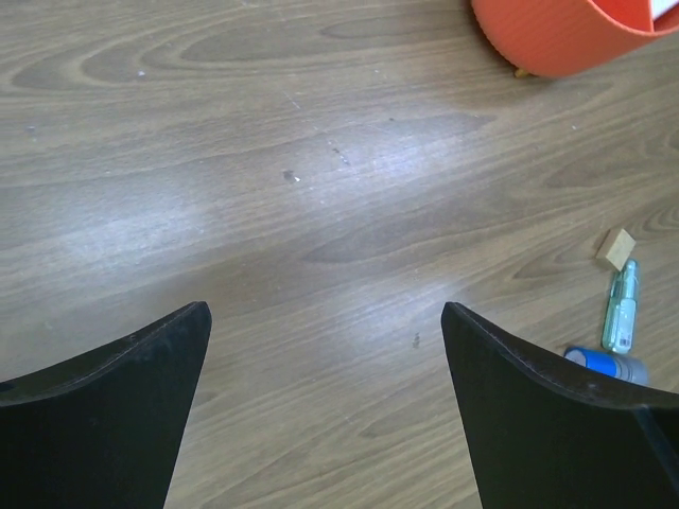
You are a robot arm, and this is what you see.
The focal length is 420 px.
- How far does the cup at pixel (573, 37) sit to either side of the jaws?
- 16 cm right.
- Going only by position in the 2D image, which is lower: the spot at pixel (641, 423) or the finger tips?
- The spot at pixel (641, 423).
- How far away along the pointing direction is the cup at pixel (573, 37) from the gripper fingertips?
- 20 cm.
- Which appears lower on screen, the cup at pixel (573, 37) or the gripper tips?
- The gripper tips.
